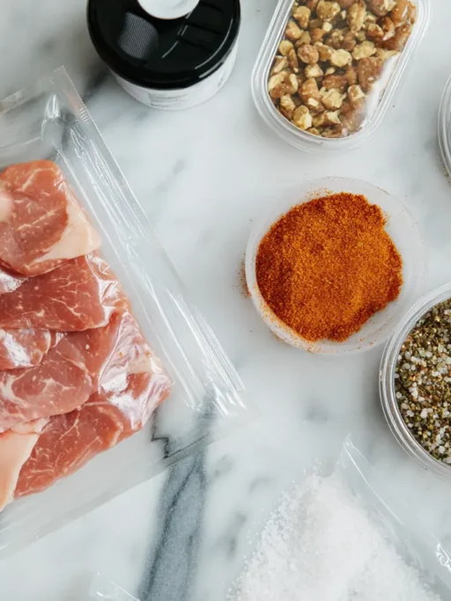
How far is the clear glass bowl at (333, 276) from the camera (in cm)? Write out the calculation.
Endpoints: (243, 263), (424, 264)
True size ≈ 9.7 cm
Apparent size = √((424 − 243)² + (264 − 263)²) = 181 px
Focal length ≈ 1160 px
Depth = focal length × true size ÷ apparent size = 1160 × 9.7 ÷ 181 = 62.2 cm
